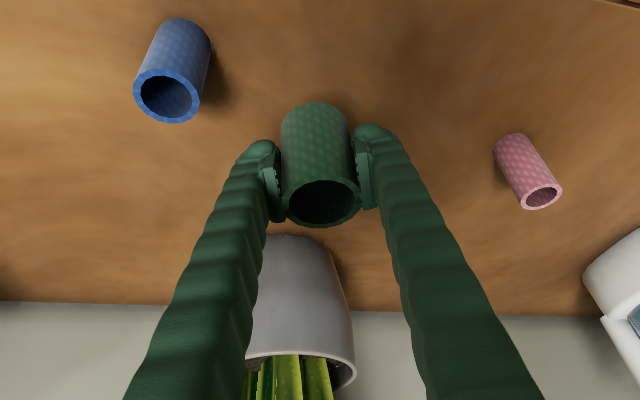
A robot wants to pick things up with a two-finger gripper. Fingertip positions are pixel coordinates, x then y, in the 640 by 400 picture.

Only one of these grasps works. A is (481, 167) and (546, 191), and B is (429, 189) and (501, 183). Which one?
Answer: A

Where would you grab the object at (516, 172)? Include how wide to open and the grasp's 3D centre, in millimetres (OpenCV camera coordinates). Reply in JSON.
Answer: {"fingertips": [[494, 186], [557, 154]], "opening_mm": 53, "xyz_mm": [175, -25, 329]}

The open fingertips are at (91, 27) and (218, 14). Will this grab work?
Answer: No

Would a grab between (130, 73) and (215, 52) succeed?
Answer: Yes

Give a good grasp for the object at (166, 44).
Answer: [[125, 48], [222, 88]]

